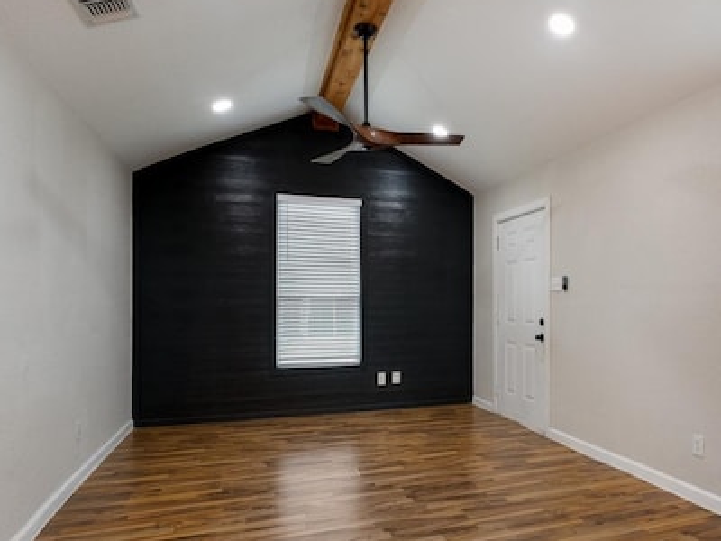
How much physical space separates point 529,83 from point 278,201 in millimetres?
2931

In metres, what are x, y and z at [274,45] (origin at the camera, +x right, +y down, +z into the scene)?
(-0.54, -1.48, 3.89)

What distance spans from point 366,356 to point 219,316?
154cm

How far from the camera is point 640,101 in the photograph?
3.44 m

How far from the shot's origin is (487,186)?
5.86 m

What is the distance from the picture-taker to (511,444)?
4378 millimetres

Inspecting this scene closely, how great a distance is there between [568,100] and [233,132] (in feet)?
10.6

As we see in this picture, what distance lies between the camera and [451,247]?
20.3ft

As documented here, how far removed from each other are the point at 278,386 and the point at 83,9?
3.80 m

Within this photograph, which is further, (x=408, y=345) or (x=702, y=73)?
(x=408, y=345)

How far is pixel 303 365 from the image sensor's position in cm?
582

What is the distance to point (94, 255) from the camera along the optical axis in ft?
14.0

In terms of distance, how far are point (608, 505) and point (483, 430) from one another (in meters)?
1.96

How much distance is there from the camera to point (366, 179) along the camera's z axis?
6.03 m

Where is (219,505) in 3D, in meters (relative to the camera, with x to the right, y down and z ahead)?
(-0.81, 1.38, 3.29)

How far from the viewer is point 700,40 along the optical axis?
2757 mm

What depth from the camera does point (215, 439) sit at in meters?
4.93

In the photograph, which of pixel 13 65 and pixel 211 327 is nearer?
pixel 13 65

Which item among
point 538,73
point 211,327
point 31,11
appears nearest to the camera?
point 31,11

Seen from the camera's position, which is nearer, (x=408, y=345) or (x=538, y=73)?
(x=538, y=73)

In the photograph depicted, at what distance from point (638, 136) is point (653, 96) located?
33cm

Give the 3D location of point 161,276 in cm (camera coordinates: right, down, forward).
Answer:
(-185, 8, 562)

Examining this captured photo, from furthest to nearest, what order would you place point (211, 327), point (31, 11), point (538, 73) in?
1. point (211, 327)
2. point (538, 73)
3. point (31, 11)
